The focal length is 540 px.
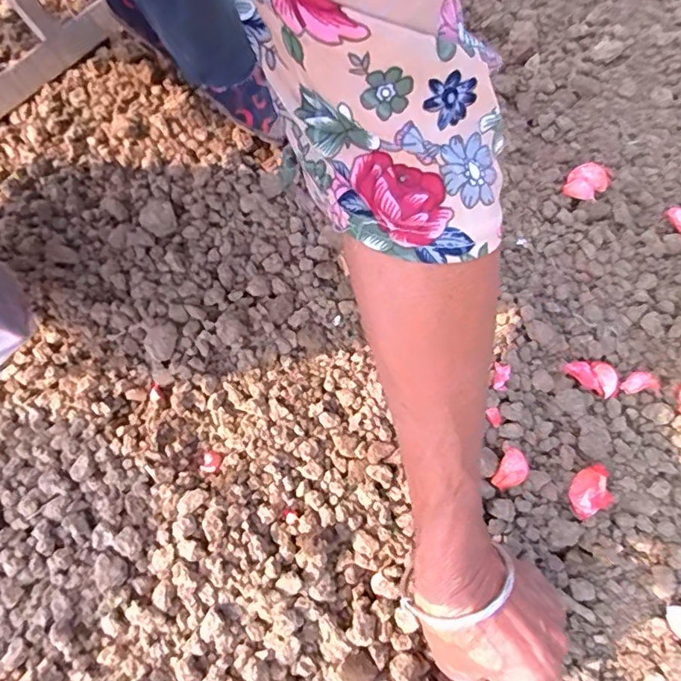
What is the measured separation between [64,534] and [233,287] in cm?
22.9

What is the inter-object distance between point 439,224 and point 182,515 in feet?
0.936

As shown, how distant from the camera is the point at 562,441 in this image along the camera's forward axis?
40.9 cm

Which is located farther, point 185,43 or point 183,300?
point 183,300

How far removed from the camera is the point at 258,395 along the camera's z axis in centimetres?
42.6

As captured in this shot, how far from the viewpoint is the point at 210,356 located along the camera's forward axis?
0.441 meters

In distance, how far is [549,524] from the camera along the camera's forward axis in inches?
15.12

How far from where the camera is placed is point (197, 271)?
0.467 metres

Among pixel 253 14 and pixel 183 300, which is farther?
pixel 183 300

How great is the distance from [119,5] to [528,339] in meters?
0.462

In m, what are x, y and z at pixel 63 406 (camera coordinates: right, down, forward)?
(-0.214, 0.052, 0.420)

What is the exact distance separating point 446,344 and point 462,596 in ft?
0.471

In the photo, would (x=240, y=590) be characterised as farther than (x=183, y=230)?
No

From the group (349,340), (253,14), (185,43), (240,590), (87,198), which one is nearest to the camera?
(253,14)

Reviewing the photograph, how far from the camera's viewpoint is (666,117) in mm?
509

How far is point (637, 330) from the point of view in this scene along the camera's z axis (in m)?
0.440

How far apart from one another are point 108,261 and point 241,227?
0.385 feet

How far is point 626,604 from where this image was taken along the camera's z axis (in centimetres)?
37.2

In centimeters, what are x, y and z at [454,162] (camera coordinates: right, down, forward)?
(4.3, -6.6, 20.4)

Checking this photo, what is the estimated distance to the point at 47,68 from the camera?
546 mm

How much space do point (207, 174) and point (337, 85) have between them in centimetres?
34.0

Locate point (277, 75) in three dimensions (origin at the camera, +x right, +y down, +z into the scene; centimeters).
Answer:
(-2.3, -9.9, 20.5)

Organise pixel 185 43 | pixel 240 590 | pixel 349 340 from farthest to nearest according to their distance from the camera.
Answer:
pixel 349 340 > pixel 240 590 > pixel 185 43
